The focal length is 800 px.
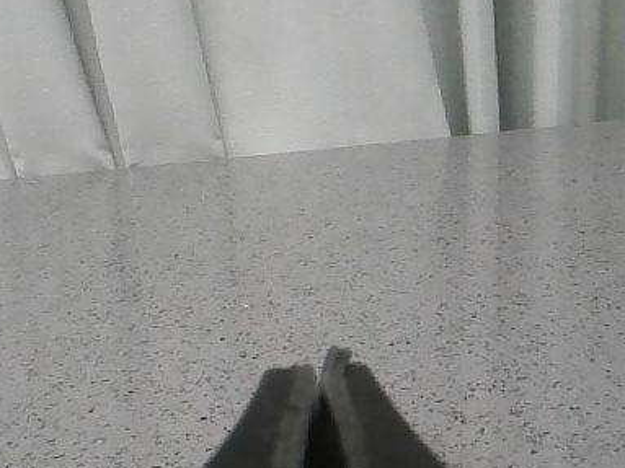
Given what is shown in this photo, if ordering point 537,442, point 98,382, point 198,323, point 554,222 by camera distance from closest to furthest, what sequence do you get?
1. point 537,442
2. point 98,382
3. point 198,323
4. point 554,222

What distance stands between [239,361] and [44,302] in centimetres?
14.3

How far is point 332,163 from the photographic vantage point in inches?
25.45

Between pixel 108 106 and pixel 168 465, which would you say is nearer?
pixel 168 465

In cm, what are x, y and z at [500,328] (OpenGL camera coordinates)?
(8.2, -4.2, -35.2)

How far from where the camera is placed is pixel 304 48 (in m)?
0.669

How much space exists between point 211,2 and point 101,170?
17.3 cm

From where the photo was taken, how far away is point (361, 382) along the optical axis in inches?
4.42

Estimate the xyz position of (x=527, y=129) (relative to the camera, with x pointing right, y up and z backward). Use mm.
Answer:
(185, 90, -688)

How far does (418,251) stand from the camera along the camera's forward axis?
44.6 cm

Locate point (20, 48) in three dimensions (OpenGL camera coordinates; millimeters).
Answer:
(-240, 153, -661)

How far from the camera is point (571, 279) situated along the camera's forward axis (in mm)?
392

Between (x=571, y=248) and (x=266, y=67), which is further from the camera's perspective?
(x=266, y=67)

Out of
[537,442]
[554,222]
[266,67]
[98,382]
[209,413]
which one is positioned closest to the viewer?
[537,442]

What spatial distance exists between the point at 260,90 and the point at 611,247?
1.162ft

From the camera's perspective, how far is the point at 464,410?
0.966 ft

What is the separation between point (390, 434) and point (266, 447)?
1.5 cm

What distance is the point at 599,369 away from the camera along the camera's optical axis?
312 millimetres

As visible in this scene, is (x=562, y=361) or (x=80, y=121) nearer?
(x=562, y=361)

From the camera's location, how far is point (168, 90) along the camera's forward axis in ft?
2.218

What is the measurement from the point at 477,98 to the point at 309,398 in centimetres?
61.4

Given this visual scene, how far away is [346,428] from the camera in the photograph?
0.319ft

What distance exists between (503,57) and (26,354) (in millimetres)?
491
